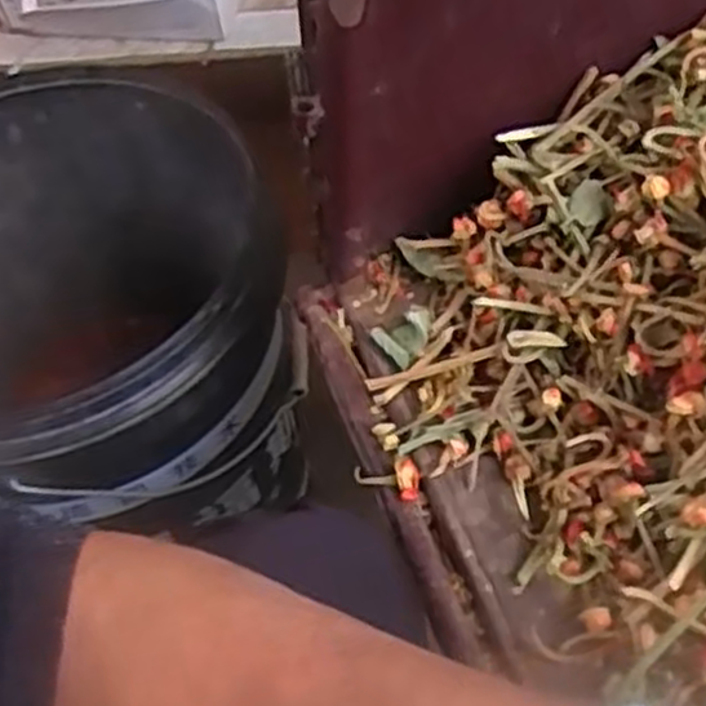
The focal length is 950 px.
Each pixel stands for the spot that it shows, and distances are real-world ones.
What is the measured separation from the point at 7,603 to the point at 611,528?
0.726 feet

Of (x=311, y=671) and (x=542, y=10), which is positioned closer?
(x=311, y=671)

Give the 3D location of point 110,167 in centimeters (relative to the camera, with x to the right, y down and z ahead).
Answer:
(-18.1, -13.9, 71.5)

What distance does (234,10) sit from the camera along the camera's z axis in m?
0.798

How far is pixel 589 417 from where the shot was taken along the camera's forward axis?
40.3 cm

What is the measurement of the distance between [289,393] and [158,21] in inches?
12.76

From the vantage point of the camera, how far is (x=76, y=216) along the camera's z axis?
0.752 meters

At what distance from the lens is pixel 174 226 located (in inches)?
30.25

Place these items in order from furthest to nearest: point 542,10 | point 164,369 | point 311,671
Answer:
1. point 164,369
2. point 542,10
3. point 311,671

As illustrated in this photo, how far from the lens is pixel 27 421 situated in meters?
0.514

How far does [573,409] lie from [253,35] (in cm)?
50.8

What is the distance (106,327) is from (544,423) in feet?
1.730

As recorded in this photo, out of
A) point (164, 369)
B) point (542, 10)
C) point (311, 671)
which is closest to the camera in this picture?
point (311, 671)

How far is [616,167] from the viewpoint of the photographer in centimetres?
41.1

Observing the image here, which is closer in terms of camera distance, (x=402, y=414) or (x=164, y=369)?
(x=402, y=414)

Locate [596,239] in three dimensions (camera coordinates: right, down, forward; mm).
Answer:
(105, -49, 407)

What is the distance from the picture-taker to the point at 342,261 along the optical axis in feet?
1.458

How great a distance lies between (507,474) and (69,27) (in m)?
0.569

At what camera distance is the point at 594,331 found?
1.282 feet

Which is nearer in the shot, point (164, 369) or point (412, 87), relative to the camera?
point (412, 87)

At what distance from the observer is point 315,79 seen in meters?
0.379

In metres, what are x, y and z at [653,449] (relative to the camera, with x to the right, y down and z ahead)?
(0.123, 0.040, 0.386)

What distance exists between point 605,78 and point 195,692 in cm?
31.2
